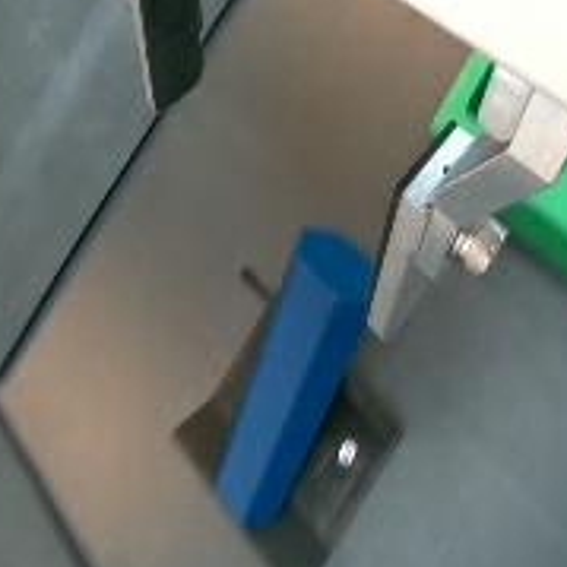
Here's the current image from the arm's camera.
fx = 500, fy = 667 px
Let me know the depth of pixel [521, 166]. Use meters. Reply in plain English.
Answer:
In this image, the depth of pixel [521, 166] is roughly 0.10m.
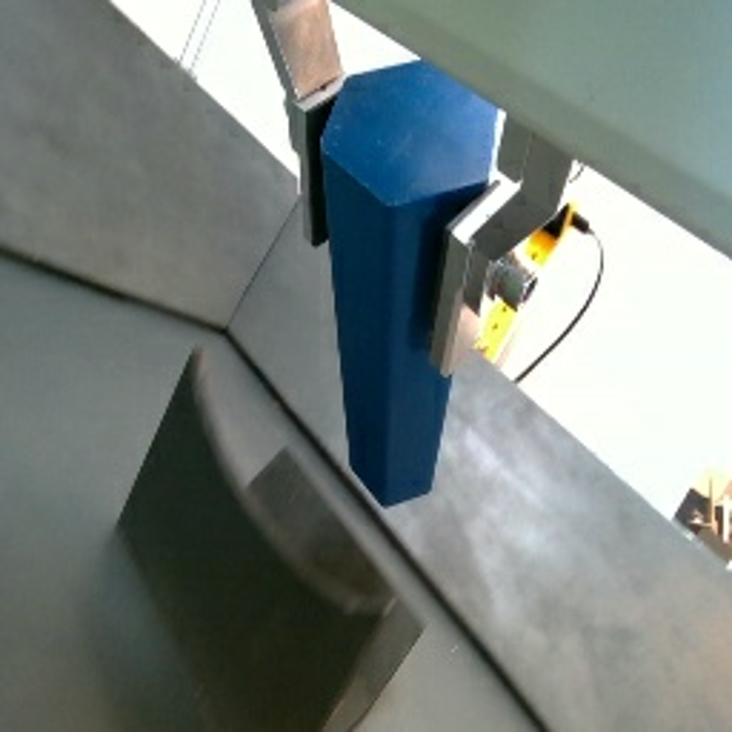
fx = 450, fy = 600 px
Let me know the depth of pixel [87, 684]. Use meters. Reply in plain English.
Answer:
In this image, the depth of pixel [87, 684] is roughly 0.15m.
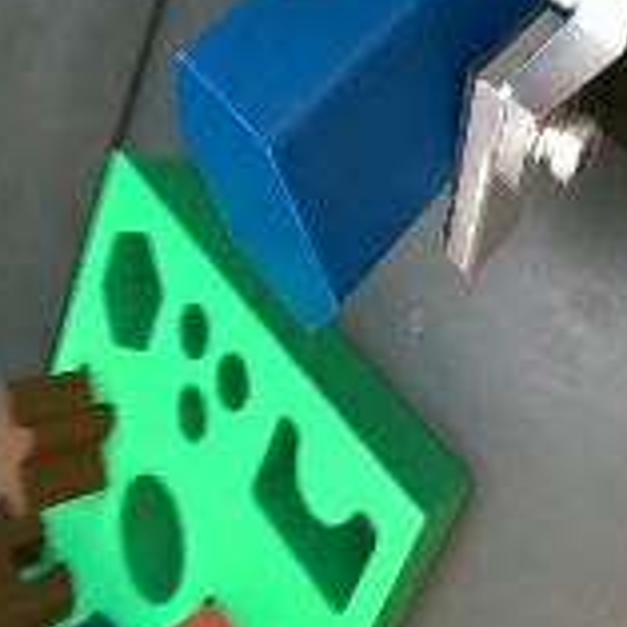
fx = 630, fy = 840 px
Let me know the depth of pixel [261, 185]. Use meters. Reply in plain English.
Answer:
In this image, the depth of pixel [261, 185] is roughly 0.12m.
